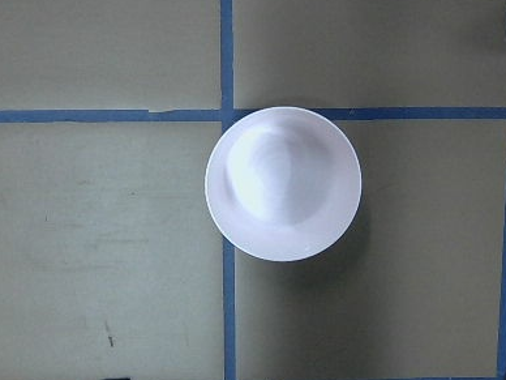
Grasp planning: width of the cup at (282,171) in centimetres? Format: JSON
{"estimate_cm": 11.9}
